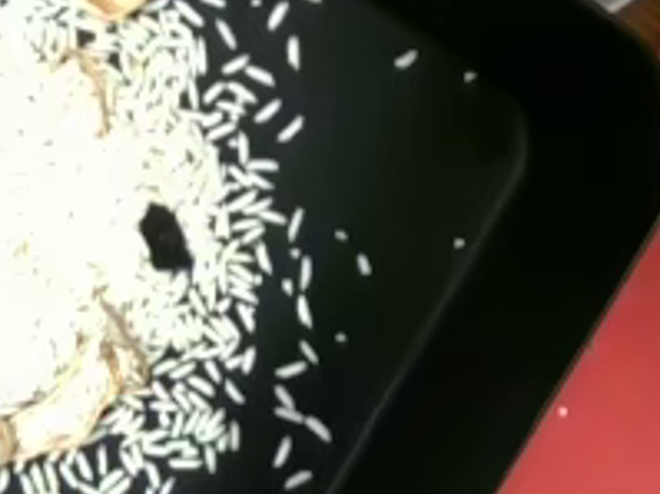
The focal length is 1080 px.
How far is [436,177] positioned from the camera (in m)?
0.238

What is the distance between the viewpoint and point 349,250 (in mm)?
235

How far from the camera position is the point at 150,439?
22.7 centimetres

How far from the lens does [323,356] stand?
0.236 metres

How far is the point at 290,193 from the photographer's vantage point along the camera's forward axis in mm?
229

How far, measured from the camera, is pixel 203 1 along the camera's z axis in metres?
0.219

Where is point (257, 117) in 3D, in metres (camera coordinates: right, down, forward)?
(-0.016, -0.027, 0.225)

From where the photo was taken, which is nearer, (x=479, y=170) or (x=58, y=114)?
(x=58, y=114)

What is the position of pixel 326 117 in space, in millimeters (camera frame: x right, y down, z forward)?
(-2, -27, 230)

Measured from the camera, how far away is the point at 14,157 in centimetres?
20.7

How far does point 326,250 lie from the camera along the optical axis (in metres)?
0.233

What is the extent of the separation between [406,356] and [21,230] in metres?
0.088

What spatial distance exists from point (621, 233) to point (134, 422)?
0.342ft

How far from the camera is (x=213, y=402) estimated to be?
9.05 inches

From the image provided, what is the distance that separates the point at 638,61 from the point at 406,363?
0.079 metres

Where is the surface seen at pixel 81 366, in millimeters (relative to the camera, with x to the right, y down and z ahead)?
(-51, 24, 215)

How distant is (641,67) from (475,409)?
0.071m

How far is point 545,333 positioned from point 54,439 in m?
0.100

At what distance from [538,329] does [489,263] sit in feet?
0.085
